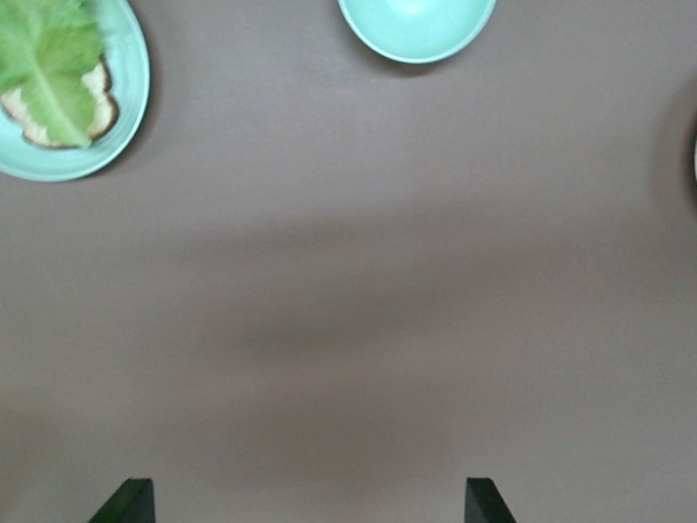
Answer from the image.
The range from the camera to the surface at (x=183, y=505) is 24 in.
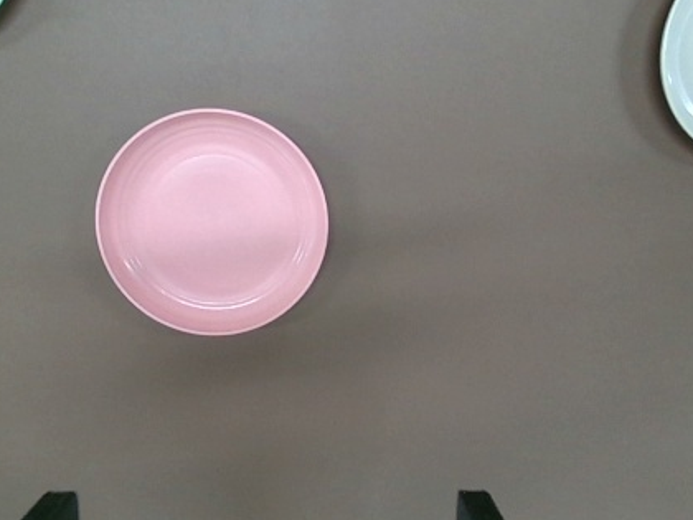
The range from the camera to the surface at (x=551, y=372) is 25 in.
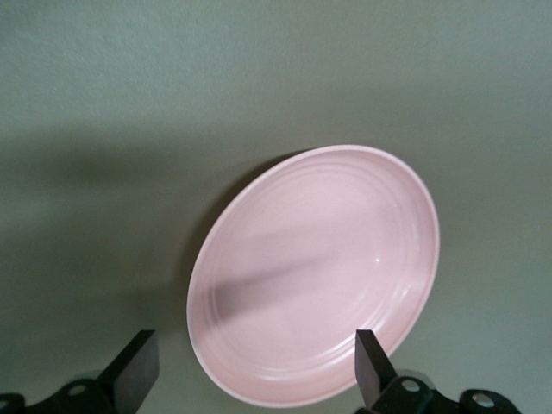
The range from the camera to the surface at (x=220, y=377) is 9 in.
